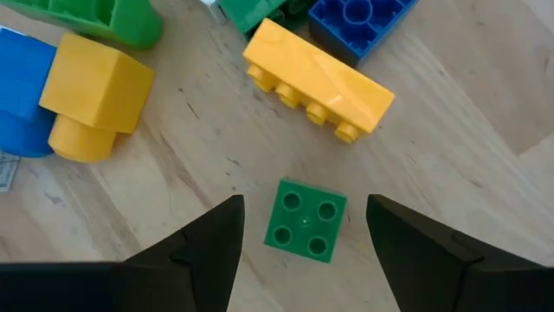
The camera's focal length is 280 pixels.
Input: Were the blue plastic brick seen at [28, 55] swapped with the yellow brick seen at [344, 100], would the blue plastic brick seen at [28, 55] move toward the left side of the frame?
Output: No.
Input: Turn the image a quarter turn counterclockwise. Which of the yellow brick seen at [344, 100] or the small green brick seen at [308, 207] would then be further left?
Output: The yellow brick.
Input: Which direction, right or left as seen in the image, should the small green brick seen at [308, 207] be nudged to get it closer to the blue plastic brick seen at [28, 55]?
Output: Left.
